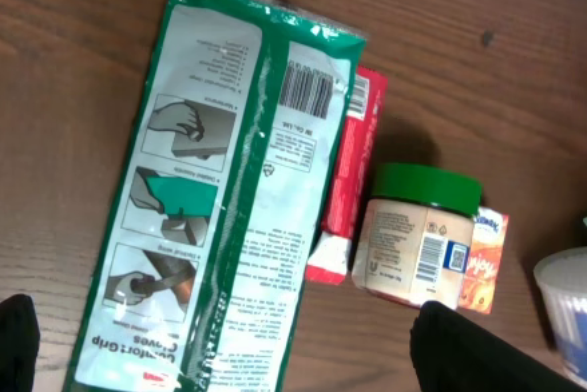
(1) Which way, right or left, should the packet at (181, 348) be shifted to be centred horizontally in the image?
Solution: Right.
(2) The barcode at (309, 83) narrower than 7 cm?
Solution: Yep.
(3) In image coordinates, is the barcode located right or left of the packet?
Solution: Right.
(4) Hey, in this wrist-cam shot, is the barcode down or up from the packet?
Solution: Up.
